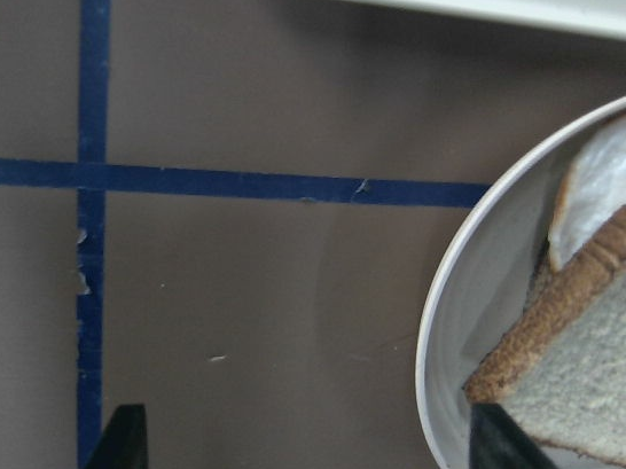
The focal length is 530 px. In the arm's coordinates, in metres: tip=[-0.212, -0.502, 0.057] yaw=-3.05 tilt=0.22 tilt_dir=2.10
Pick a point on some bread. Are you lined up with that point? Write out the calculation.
Bread: at (555, 370)
Spot straight below the gripper: (279, 327)
Gap right in the picture ≈ 0.095 m
Gap up in the picture ≈ -0.005 m
Picture right, in the arm's axes = (cos(yaw), sin(yaw)) = (cos(-3.05), sin(-3.05)) = (-0.996, -0.091)
Picture up, in the arm's axes = (-sin(yaw), cos(yaw)) = (0.091, -0.996)
Move = gap right * picture right + gap up * picture up = 0.095 * (-0.996, -0.091) + (-0.005) * (0.091, -0.996) = (-0.095, -0.004) m
Target = tip + move = (-0.212, -0.502) + (-0.095, -0.004) = (-0.307, -0.506) m
Length of the move = sqrt((-0.095)^2 + (-0.004)^2) = 0.095 m
Lined up (within 0.02 m)? 0.095 >= 0.02, so no
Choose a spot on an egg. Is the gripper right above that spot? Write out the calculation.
Egg: at (594, 184)
Spot straight below the gripper: (279, 327)
Gap right in the picture ≈ 0.106 m
Gap up in the picture ≈ 0.062 m
Picture right, in the arm's axes = (cos(yaw), sin(yaw)) = (cos(-3.05), sin(-3.05)) = (-0.996, -0.091)
Picture up, in the arm's axes = (-sin(yaw), cos(yaw)) = (0.091, -0.996)
Move = gap right * picture right + gap up * picture up = 0.106 * (-0.996, -0.091) + 0.062 * (0.091, -0.996) = (-0.100, -0.071) m
Target = tip + move = (-0.212, -0.502) + (-0.100, -0.071) = (-0.312, -0.573) m
Length of the move = sqrt((-0.100)^2 + (-0.071)^2) = 0.123 m
Lined up (within 0.02 m)? 0.123 >= 0.02, so no
